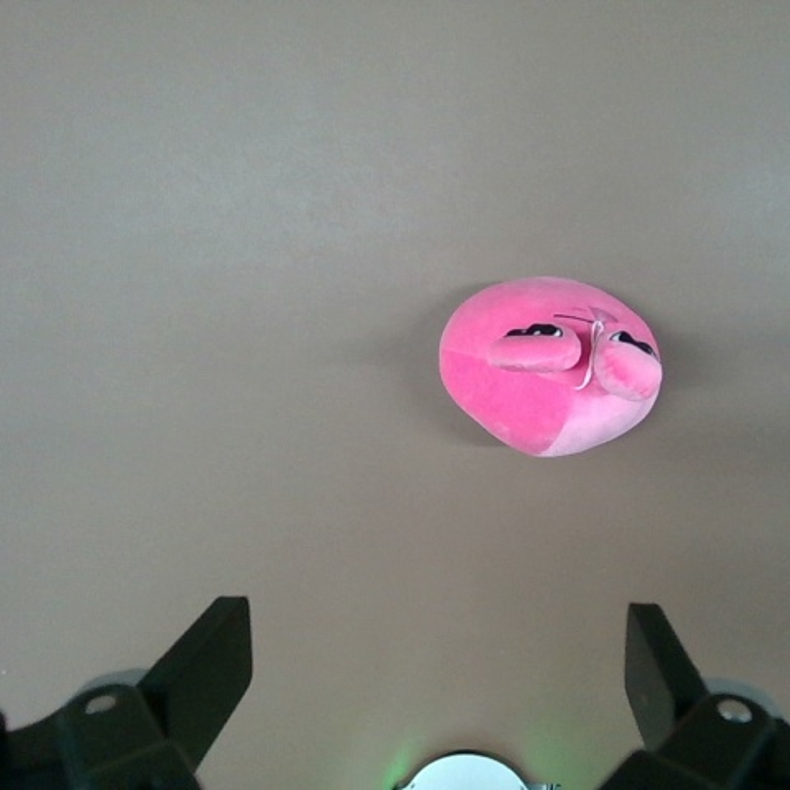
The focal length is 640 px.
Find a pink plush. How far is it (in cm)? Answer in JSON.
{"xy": [548, 361], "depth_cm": 42.5}
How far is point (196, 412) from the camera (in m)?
0.636
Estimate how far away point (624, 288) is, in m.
0.601
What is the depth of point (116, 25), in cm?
56.6
